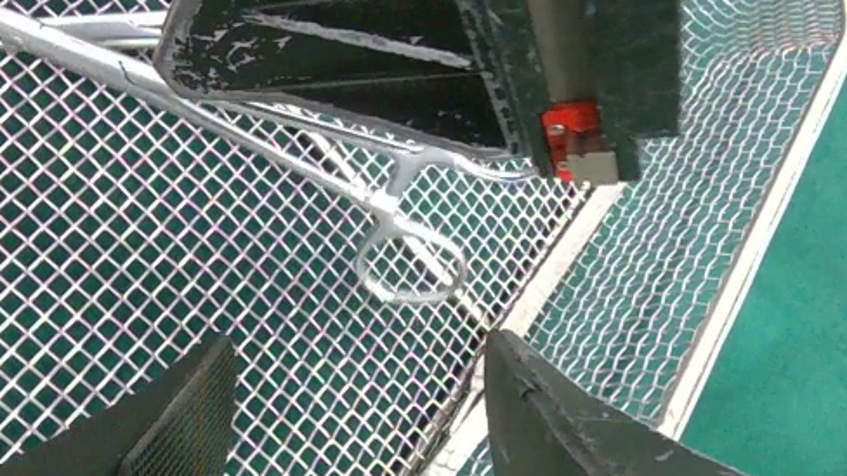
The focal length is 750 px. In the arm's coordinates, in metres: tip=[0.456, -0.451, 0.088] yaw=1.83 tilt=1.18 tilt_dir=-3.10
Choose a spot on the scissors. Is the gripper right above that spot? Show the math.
Scissors: at (42, 39)
Where the gripper would land: (259, 373)
Gap right in the image ≈ -0.062 m
Gap up in the image ≈ 0.075 m
Image right, in the arm's axes = (cos(yaw), sin(yaw)) = (cos(1.83), sin(1.83)) = (-0.256, 0.967)
Image up, in the arm's axes = (-sin(yaw), cos(yaw)) = (-0.967, -0.256)
Move = gap right × image right + gap up × image up = -0.062 × (-0.256, 0.967) + 0.075 × (-0.967, -0.256) = (-0.057, -0.079) m
Target = tip + move = (0.456, -0.451) + (-0.057, -0.079) = (0.399, -0.530) m
Length of the move = √((-0.057)² + (-0.079)²) = 0.097 m
Lined up (within 0.02 m)? 0.097 ≥ 0.02, so no
